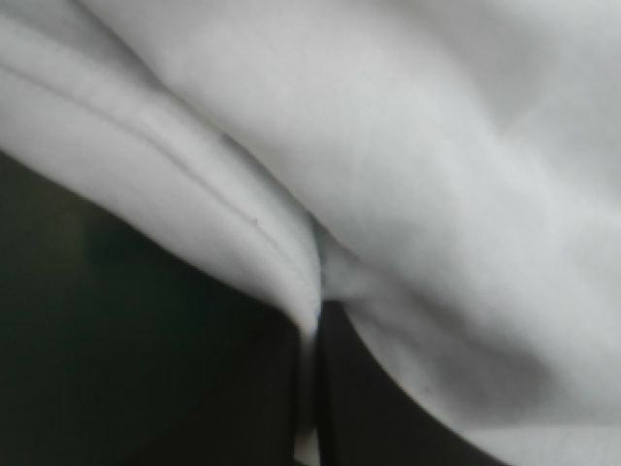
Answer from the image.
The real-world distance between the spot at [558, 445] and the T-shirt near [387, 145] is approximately 0.081 meters.
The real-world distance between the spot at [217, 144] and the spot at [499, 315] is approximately 0.064 meters.
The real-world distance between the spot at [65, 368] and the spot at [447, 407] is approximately 0.086 meters.
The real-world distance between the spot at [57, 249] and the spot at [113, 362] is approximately 0.029 meters.
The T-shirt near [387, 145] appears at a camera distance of 0.084 meters.
